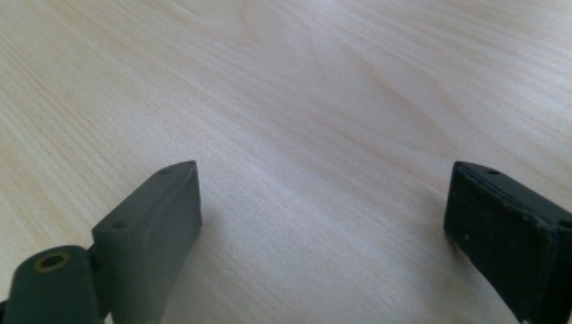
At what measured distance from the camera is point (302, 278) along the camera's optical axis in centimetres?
9.7

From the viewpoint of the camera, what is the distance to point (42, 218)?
111 mm

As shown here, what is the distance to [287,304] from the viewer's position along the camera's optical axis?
0.094 metres

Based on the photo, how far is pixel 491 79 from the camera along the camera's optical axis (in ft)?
0.425

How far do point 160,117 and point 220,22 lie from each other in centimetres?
5.7

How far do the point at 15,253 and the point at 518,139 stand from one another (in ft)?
0.582

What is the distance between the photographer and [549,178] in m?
0.108

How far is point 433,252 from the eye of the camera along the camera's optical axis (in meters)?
0.099

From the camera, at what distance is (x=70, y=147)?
124 mm

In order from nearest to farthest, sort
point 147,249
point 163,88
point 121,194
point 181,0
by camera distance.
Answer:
point 147,249 → point 121,194 → point 163,88 → point 181,0

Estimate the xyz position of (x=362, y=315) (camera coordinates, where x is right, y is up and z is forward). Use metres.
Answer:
(0.022, -0.044, 0.091)

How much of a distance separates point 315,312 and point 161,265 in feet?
0.156

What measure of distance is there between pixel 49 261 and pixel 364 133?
0.099 metres

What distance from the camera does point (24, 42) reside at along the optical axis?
0.501 feet

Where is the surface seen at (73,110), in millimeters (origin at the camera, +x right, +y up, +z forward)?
(-86, 21, 132)

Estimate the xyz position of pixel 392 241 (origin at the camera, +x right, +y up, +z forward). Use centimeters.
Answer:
(3.4, -2.5, 10.1)

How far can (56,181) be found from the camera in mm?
117

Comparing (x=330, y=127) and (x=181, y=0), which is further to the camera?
(x=181, y=0)

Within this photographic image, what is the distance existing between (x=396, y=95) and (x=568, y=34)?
0.292 ft

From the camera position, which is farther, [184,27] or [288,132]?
[184,27]

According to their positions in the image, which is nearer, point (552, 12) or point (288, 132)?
point (288, 132)

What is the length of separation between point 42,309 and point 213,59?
0.376 ft

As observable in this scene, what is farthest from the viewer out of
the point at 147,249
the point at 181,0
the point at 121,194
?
the point at 181,0
